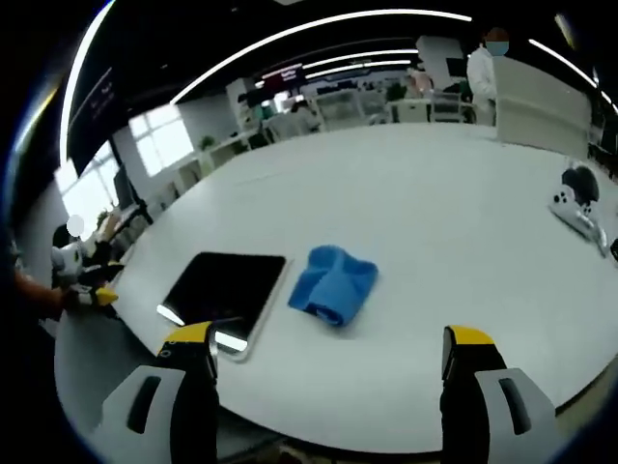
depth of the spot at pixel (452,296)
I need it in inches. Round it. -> 7 inches.
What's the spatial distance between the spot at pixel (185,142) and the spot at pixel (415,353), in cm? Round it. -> 588 centimeters.
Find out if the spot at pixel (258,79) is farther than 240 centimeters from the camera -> Yes.
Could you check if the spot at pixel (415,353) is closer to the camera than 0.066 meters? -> No.
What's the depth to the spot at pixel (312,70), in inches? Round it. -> 176 inches.
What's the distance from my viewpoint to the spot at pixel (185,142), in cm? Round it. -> 404 centimeters.
